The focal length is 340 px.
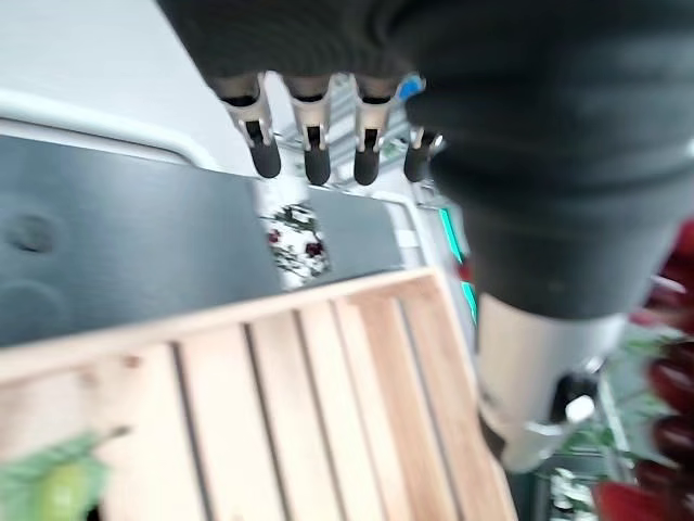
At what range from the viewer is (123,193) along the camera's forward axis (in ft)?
1.002

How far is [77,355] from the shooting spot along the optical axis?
0.139 metres

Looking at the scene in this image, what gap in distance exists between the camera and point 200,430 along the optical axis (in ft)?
0.915

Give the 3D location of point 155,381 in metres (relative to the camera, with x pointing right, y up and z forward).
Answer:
(-0.154, -0.080, 0.264)

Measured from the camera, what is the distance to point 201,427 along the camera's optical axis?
281 millimetres

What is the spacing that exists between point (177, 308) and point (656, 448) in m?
0.341

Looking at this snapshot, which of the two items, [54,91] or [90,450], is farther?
[54,91]

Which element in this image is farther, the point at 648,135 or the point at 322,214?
the point at 322,214

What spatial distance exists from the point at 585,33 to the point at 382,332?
44.3cm

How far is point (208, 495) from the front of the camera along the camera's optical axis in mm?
269

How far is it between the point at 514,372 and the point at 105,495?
0.886 feet

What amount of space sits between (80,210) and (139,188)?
57 mm

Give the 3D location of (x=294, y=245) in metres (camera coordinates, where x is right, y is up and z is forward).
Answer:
(-0.082, 0.045, 0.468)

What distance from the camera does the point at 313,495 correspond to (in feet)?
1.142

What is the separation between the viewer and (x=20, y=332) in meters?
0.223

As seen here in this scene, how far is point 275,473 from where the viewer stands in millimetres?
321

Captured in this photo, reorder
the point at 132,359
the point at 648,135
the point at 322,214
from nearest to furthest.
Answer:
the point at 648,135
the point at 132,359
the point at 322,214
